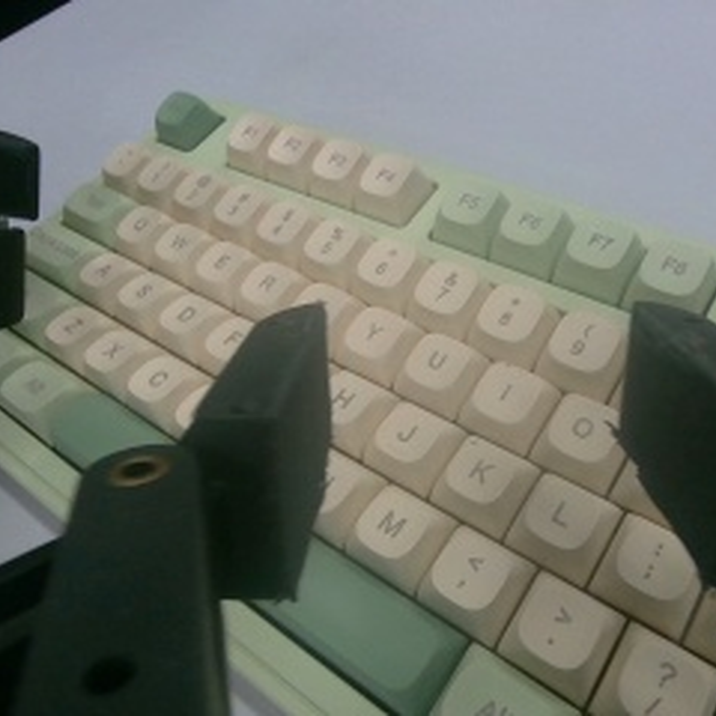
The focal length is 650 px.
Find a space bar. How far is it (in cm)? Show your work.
Position in the image: (368, 633)
Endpoints: (335, 667), (388, 588)
Span in the image = sqrt((388 - 335)^2 + (667 - 588)^2) = 95 px
Physical span: about 1.7 cm
Depth = focal length * physical span / span in the image = 650 * 1.7 / 95 = 11.6 cm
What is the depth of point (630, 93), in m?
0.261
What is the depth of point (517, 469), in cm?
13.5
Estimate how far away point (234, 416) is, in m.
0.073
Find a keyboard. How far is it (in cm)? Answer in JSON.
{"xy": [505, 595], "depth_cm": 12.0}
